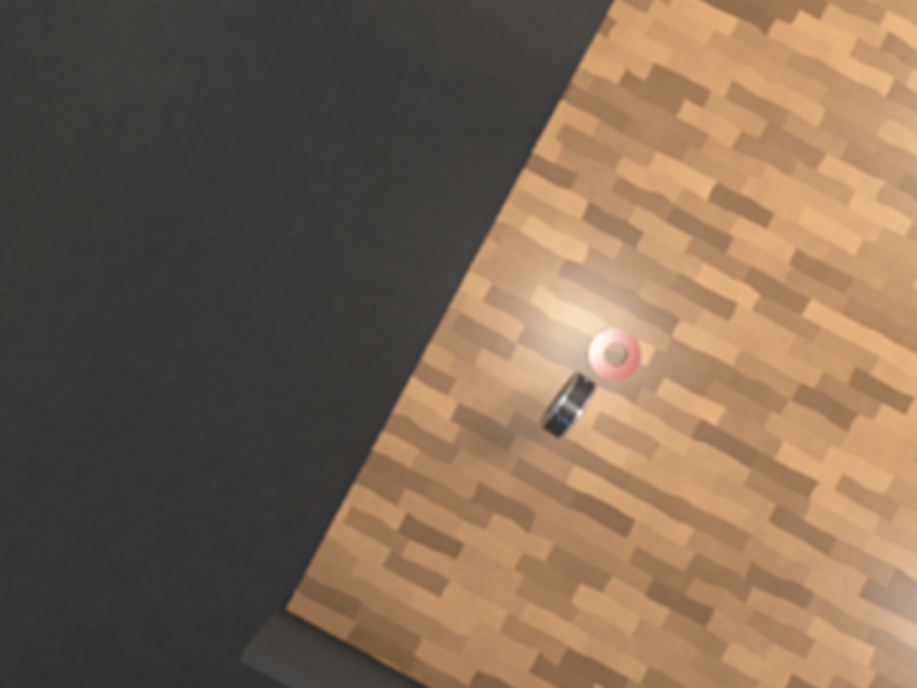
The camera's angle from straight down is 5 deg.
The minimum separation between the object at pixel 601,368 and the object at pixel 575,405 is 1.7 cm.
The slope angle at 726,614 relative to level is 0 deg.
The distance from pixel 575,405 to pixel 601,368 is 8.6 cm.
